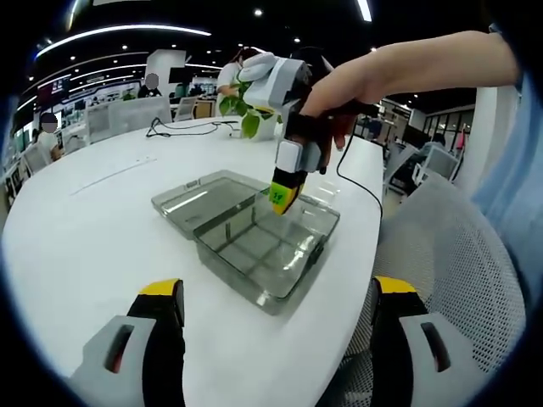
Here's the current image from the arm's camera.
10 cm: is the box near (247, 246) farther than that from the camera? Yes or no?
yes
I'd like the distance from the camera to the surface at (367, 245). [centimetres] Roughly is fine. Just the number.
26
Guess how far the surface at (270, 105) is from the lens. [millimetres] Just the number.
165
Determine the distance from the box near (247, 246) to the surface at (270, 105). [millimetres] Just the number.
170
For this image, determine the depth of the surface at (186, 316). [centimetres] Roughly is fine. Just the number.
13
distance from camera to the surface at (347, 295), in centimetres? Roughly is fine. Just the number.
18
